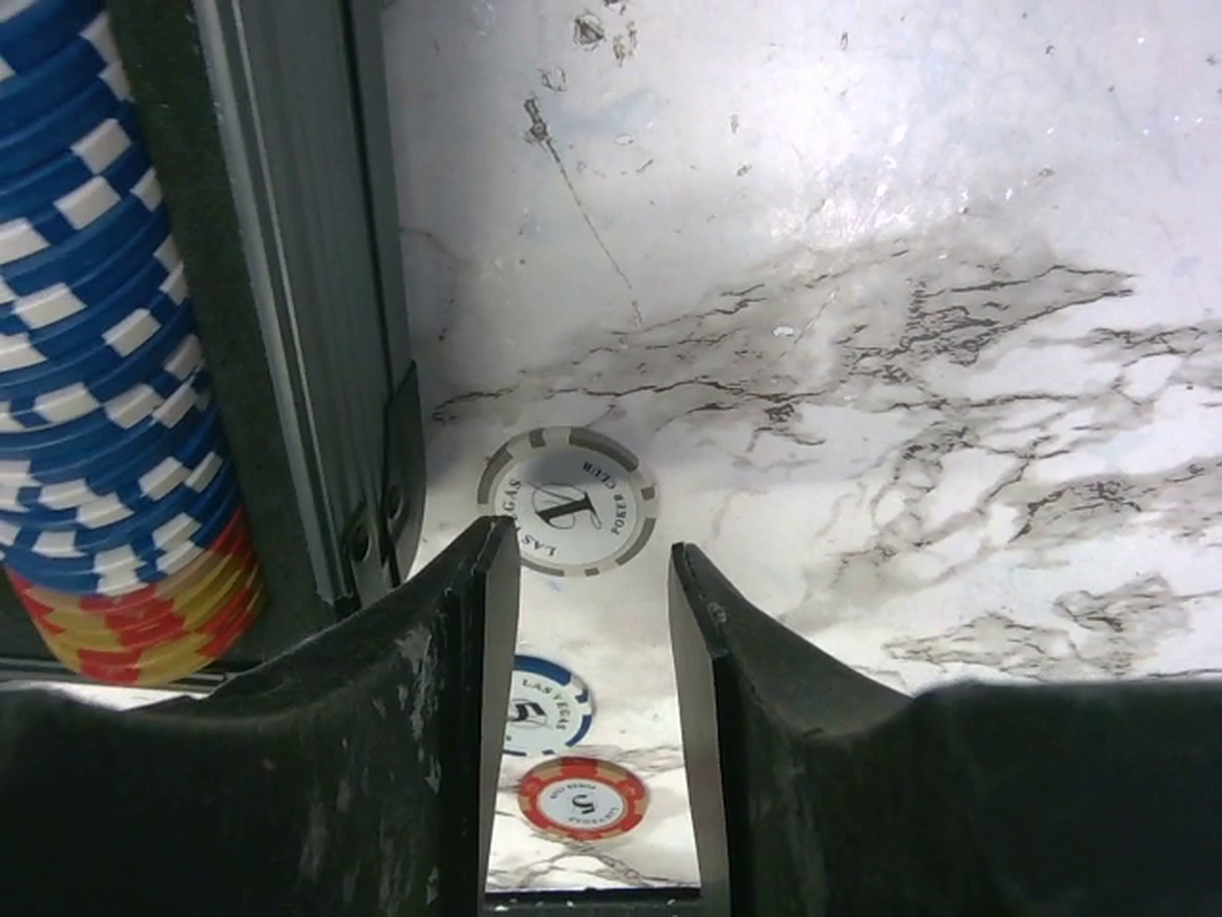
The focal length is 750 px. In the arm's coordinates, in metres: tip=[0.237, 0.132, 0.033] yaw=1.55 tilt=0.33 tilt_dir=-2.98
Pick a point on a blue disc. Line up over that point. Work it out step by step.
Blue disc: at (31, 191)
Going straight down, the gripper lands at: (597, 496)
Offset right in the image ≈ -0.051 m
Offset up in the image ≈ 0.080 m
Image right, in the arm's axes = (cos(yaw), sin(yaw)) = (cos(1.55), sin(1.55)) = (0.021, 1.000)
Image up, in the arm's axes = (-sin(yaw), cos(yaw)) = (-1.000, 0.021)
Move = offset right * image right + offset up * image up = -0.051 * (0.021, 1.000) + 0.080 * (-1.000, 0.021) = (-0.081, -0.049) m
Goal = tip + move = (0.237, 0.132) + (-0.081, -0.049) = (0.156, 0.083) m
Length of the move = sqrt((-0.081)^2 + (-0.049)^2) = 0.095 m
Lined up before moving (within 0.02 m)? 0.095 >= 0.02, so no
